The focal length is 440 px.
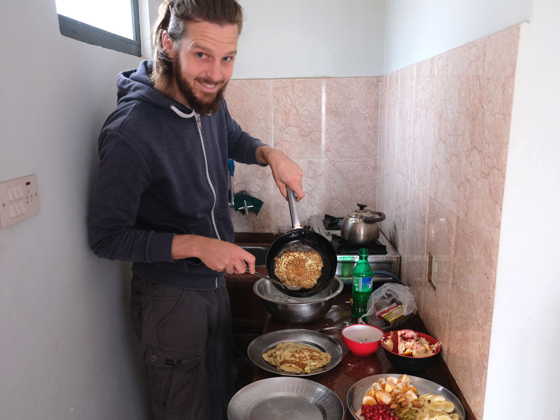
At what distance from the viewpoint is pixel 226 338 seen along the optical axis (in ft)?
5.36

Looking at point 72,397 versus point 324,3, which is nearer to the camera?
point 72,397

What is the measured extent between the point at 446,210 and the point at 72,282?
108cm

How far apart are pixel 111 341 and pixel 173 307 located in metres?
0.30

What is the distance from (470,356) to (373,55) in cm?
174

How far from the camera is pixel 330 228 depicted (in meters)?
2.25

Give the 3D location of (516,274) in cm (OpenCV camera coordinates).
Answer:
(47, 13, 89)

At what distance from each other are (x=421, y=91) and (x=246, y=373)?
4.71ft

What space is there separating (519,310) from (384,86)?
156 cm

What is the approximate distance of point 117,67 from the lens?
1659 mm

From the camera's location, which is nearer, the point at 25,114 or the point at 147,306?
the point at 25,114

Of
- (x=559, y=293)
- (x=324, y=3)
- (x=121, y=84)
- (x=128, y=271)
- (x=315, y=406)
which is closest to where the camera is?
(x=559, y=293)

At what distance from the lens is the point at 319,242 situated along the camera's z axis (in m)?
1.54

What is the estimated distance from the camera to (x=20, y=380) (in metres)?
1.01

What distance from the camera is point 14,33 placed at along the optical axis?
1.00 meters

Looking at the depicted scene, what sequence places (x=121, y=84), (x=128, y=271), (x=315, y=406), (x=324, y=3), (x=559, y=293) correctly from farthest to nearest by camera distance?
(x=324, y=3) → (x=128, y=271) → (x=121, y=84) → (x=315, y=406) → (x=559, y=293)

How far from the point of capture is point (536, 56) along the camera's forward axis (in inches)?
31.3

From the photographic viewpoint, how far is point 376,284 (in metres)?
1.83

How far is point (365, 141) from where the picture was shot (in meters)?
2.42

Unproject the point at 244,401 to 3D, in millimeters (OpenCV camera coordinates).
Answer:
(-93, 503, 1150)

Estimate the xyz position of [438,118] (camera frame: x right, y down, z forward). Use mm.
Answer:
(462, -266, 1294)

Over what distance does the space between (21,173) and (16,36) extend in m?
0.32

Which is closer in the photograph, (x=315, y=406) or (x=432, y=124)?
(x=315, y=406)
